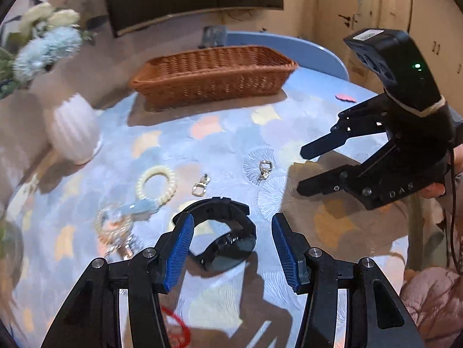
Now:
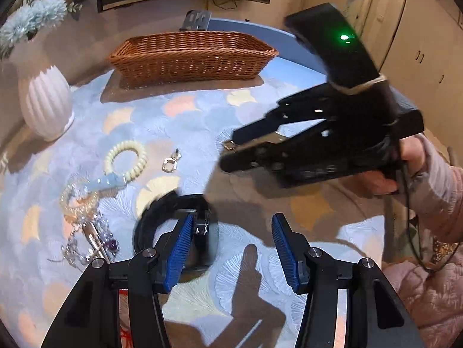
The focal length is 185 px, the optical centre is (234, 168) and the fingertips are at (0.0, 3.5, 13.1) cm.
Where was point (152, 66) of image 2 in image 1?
[175, 89]
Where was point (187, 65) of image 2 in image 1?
[209, 85]
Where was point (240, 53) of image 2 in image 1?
[261, 70]
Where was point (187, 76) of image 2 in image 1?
[211, 96]
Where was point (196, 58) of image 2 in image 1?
[218, 78]
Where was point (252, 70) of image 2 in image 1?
[274, 86]
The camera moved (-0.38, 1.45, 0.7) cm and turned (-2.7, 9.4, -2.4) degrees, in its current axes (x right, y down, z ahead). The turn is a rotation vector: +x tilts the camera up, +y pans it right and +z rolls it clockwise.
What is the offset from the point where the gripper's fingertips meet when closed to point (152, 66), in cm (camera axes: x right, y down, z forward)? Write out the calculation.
In image 1: (175, 89)
Lens distortion: too large to triangulate
Depth ≈ 22.8 cm
Right of the camera ≈ -12.4 cm
Down from the camera ≈ -15.4 cm
Offset = (right, down, depth) - fingertips = (-12.4, -15.4, 22.8) - (0.0, 3.5, 13.1) = (-12.4, -18.9, 9.7) cm
Between the fingers? no
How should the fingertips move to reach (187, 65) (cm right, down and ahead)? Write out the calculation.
In image 1: (209, 85)
Lens distortion: too large to triangulate
Depth ≈ 24.8 cm
Right of the camera ≈ -7.3 cm
Down from the camera ≈ -16.0 cm
Offset = (right, down, depth) - fingertips = (-7.3, -16.0, 24.8) - (0.0, 3.5, 13.1) = (-7.3, -19.5, 11.7) cm
Between the fingers? no
